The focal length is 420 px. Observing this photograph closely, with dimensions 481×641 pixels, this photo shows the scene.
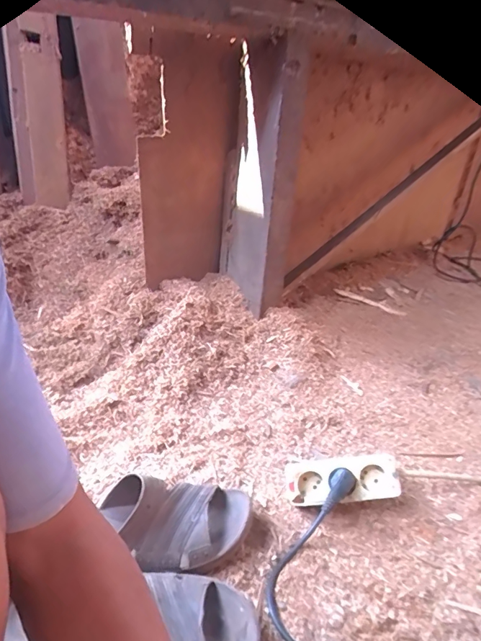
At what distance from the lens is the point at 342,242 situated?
1083 mm

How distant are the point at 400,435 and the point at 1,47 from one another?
131.5cm

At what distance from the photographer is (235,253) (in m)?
0.99

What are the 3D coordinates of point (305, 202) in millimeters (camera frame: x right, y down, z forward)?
(182, -329, 1176)

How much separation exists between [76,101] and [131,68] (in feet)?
0.61

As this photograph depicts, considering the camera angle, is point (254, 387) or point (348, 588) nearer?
point (348, 588)

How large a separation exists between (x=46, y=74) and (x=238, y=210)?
0.67 metres

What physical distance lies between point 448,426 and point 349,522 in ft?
0.93

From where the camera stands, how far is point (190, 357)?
0.84 meters

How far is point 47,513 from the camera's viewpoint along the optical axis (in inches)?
11.19

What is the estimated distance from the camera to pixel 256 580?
1.703 feet

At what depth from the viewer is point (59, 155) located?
116.7cm

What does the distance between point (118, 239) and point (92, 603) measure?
38.30 inches

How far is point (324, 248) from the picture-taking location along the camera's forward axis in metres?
1.18

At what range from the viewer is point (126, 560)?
313 mm

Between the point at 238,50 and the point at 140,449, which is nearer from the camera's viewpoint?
the point at 140,449

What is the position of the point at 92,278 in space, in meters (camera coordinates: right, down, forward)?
(-0.374, -0.107, 1.064)

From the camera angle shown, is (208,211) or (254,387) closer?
(254,387)

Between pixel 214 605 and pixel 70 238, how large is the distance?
3.125ft

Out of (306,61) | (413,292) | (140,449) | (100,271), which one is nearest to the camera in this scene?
(140,449)

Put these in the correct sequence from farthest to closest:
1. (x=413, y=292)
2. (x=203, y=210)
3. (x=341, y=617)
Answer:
(x=413, y=292) > (x=203, y=210) > (x=341, y=617)

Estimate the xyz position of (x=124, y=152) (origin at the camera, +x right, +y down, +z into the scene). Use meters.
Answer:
(-0.345, -0.502, 1.257)

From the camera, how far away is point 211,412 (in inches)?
30.40
